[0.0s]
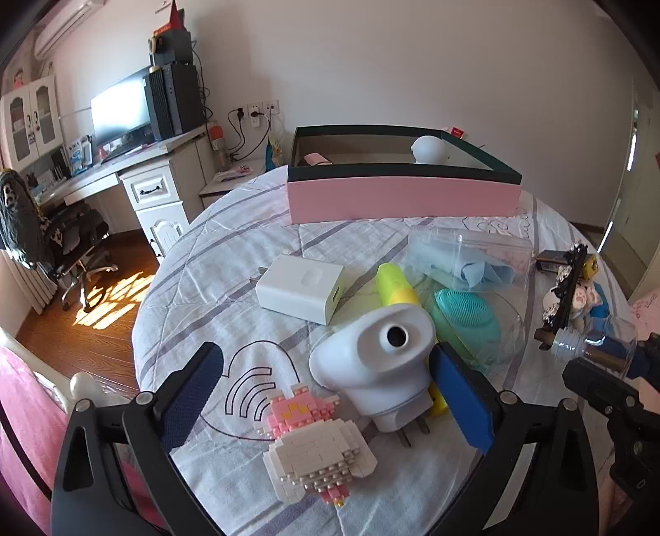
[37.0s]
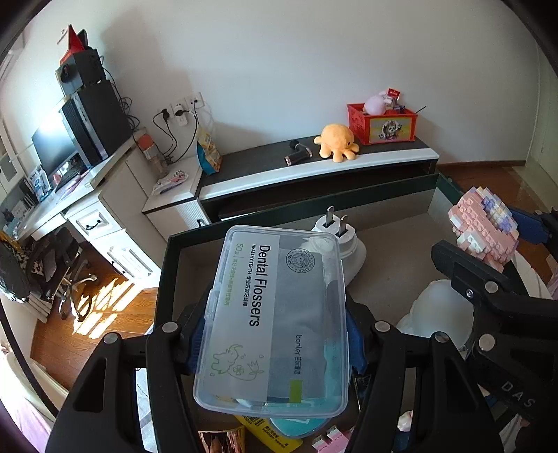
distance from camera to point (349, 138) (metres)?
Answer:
Point (349, 138) sits about 0.83 m away.
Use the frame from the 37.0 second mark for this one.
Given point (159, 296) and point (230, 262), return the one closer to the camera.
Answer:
Looks like point (230, 262).
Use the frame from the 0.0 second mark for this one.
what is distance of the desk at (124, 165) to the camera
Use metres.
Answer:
About 0.78 m.
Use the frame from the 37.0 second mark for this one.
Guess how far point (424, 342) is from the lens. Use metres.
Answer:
It's 0.06 m away.
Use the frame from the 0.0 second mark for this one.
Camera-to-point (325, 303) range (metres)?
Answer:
It's roughly 0.15 m from the lens.
